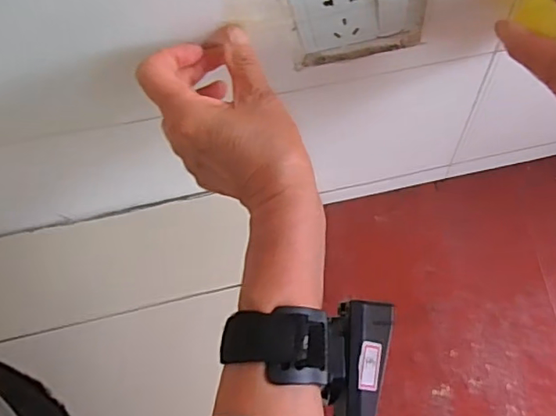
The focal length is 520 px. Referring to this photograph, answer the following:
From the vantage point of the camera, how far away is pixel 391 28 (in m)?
0.36

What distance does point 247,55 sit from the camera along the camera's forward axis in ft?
1.06

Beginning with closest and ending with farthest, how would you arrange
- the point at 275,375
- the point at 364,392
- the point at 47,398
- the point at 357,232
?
the point at 275,375 → the point at 364,392 → the point at 47,398 → the point at 357,232

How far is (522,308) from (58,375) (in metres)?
0.56

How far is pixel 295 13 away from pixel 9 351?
1.644 ft

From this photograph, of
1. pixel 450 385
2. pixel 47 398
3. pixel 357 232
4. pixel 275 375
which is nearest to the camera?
pixel 275 375

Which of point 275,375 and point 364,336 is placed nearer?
point 275,375

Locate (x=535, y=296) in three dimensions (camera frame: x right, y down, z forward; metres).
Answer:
(0.351, 0.121, 0.672)

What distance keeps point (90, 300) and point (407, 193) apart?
0.41m

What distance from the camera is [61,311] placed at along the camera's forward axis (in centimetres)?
66.6

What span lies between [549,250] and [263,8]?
0.57m

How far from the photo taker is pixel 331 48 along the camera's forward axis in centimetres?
37.3

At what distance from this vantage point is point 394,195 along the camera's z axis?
0.74 m

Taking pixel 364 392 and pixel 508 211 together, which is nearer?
pixel 364 392

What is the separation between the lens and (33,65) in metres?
0.81

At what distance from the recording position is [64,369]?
0.67m

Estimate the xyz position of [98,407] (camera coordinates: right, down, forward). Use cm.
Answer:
(-18.7, 21.6, 68.6)

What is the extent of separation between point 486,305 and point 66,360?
506 mm

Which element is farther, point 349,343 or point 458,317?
point 458,317

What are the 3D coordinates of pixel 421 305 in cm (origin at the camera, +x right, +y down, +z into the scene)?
(19.7, 12.9, 69.8)

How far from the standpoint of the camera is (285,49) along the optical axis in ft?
1.19

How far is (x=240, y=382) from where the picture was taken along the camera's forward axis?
0.888 feet

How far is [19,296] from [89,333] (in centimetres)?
8.4
